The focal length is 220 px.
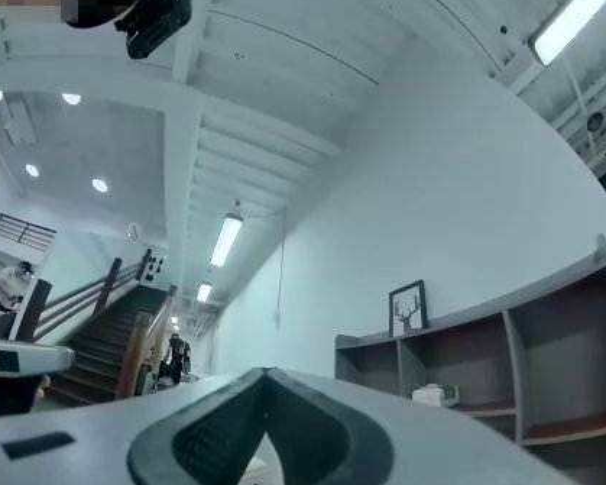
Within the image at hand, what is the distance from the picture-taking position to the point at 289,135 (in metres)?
1.559

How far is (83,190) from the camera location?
7.247 feet

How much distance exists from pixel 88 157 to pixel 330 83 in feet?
9.210

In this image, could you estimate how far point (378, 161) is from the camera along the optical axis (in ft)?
4.012

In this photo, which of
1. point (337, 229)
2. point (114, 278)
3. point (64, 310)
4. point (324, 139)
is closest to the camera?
point (337, 229)

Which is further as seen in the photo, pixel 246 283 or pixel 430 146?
pixel 246 283

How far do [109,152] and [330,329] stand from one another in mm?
2922

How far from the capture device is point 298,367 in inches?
50.10

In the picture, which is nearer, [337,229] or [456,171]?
[456,171]

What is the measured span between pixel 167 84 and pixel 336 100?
47.29 inches

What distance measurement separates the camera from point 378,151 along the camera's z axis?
1.244m

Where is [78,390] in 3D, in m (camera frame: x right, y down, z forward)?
(-2.717, 1.811, 1.461)

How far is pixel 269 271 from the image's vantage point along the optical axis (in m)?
2.364

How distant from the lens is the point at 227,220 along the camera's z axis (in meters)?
2.096

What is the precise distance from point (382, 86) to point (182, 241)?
2.728 m

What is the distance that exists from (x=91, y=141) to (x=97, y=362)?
111.64 inches

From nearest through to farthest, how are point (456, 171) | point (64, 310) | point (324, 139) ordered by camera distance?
point (456, 171)
point (324, 139)
point (64, 310)

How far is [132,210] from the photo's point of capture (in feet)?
8.728

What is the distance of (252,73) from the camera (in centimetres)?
132.7

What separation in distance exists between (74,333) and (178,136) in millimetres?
3375

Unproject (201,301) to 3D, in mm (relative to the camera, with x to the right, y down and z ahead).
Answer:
(-1959, 1151, 3842)

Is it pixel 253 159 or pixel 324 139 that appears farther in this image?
pixel 253 159

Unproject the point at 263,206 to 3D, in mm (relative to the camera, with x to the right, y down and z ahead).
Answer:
(-443, -423, 2485)
